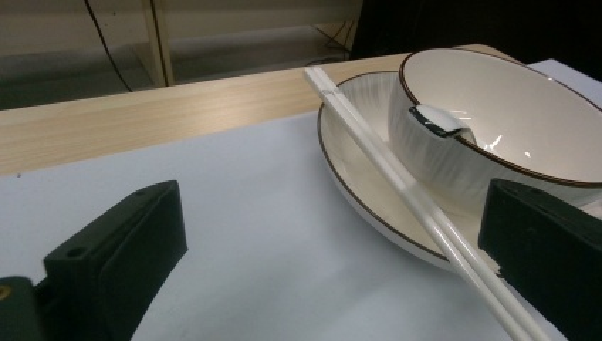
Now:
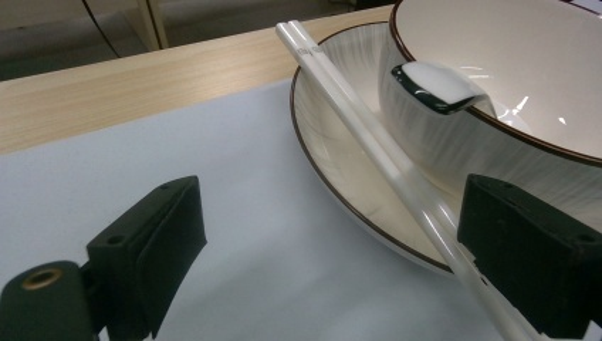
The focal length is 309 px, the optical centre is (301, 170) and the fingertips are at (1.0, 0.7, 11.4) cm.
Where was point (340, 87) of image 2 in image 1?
[356, 120]
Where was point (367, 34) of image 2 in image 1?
[374, 81]
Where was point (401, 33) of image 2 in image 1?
[407, 81]
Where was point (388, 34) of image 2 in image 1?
[397, 81]
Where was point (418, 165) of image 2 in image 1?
[420, 182]
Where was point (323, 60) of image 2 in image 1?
[342, 99]
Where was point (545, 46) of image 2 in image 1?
[512, 97]
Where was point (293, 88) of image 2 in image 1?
[319, 120]
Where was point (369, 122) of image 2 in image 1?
[381, 148]
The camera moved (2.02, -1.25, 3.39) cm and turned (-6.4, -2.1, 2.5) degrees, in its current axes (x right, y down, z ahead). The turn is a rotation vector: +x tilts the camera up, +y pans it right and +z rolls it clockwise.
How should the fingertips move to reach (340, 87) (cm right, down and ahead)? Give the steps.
Match in image 1: (356, 120)
Lens distortion: small
Corrected for the turn = (356, 120) rotated by (6.4, 2.1, -2.5) degrees = (366, 81)
Parallax in x = 366 − 340 = 26 px
Pixels from centre = 366 − 301 = 65 px
Depth = (focal length × move right − pixels from centre × move ahead) ÷ parallax = (309 × 2.02 − 65 × 3.39) ÷ 26 = (624.18 − 220.35) ÷ 26 = 403.83 ÷ 26 = 15.5 cm
Right of the camera = (x − centre x) × depth ÷ focal length = (340 − 301) × 15.5 ÷ 309 = 2.0 cm
Down from the camera = (y − centre y) × depth ÷ focal length = (87 − 170) × 15.5 ÷ 309 = -4.2 cm
From the fingertips = (right, down, depth) − fingertips = (2.0, -4.2, 15.5) − (1.0, 0.7, 11.4) = (1.0, -4.9, 4.1) cm
Between the fingers? no
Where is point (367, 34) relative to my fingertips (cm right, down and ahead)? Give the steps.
Match in image 1: (374, 81)
Lens distortion: small
Corrected for the turn = (374, 81) rotated by (6.4, 2.1, -2.5) degrees = (384, 38)
Parallax in x = 384 − 367 = 17 px
Pixels from centre = 384 − 301 = 83 px
Depth = (focal length × move right − pixels from centre × move ahead) ÷ parallax = (309 × 2.02 − 83 × 3.39) ÷ 17 = (624.18 − 281.37) ÷ 17 = 342.81 ÷ 17 = 20.2 cm
Right of the camera = (x − centre x) × depth ÷ focal length = (367 − 301) × 20.2 ÷ 309 = 4.3 cm
Down from the camera = (y − centre y) × depth ÷ focal length = (34 − 170) × 20.2 ÷ 309 = -8.9 cm
From the fingertips = (right, down, depth) − fingertips = (4.3, -8.9, 20.2) − (1.0, 0.7, 11.4) = (3.3, -9.6, 8.8) cm
Between the fingers? no
